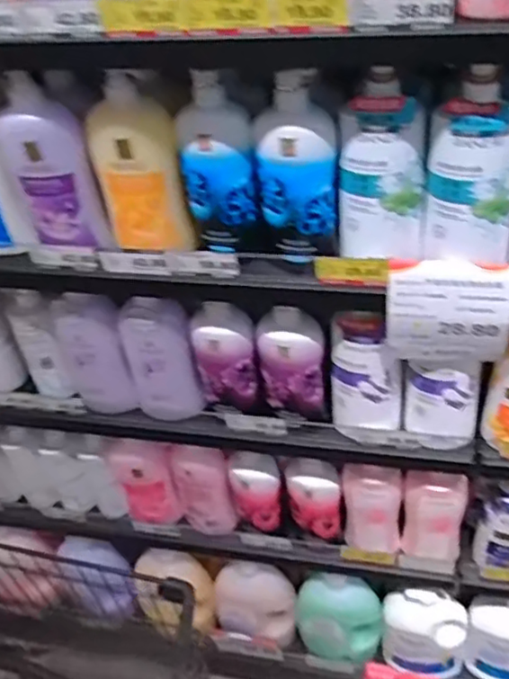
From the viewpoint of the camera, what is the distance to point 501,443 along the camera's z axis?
886mm

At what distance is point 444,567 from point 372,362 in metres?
0.496

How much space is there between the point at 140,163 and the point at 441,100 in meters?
0.367

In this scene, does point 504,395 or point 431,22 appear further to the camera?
point 504,395

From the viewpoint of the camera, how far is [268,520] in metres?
1.162

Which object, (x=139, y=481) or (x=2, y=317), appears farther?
(x=139, y=481)

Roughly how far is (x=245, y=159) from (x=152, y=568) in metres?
0.990

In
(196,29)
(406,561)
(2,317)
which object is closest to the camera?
(196,29)

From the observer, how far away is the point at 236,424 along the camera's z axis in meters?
0.985

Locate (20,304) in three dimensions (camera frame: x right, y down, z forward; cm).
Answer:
(-35.7, -5.8, 96.9)

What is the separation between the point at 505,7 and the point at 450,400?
1.687 ft

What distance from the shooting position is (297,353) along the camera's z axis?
2.817 feet

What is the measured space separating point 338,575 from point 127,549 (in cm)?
44.8

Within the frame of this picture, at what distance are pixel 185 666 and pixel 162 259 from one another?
94.6 centimetres

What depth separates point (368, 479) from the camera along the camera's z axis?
1026 millimetres

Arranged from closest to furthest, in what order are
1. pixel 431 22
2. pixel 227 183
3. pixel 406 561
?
pixel 431 22 → pixel 227 183 → pixel 406 561

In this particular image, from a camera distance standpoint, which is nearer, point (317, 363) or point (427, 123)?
point (427, 123)

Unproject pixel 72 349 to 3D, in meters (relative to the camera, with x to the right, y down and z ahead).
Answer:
(-0.275, 0.010, 0.965)

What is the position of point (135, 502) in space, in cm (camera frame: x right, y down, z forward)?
(-21.9, 29.6, 121.9)

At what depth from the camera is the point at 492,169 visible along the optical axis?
0.614 m

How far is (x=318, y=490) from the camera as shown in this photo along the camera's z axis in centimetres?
107.8

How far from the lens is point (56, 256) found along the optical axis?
0.824m

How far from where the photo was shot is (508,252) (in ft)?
2.226
